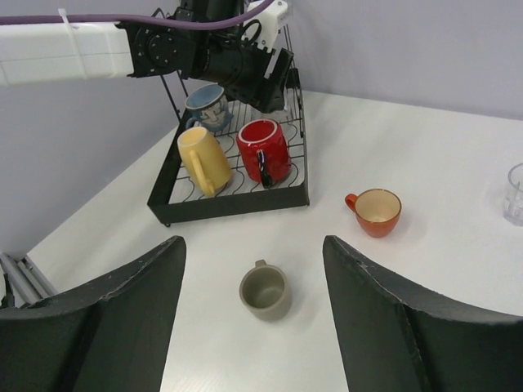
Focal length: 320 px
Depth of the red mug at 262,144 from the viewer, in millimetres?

535 mm

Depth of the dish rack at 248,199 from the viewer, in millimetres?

537 mm

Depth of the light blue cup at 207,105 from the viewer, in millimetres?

680 mm

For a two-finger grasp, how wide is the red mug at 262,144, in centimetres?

8.1 cm

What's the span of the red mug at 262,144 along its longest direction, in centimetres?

11.5 cm

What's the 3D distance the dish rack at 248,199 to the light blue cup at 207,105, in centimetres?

26.2 cm

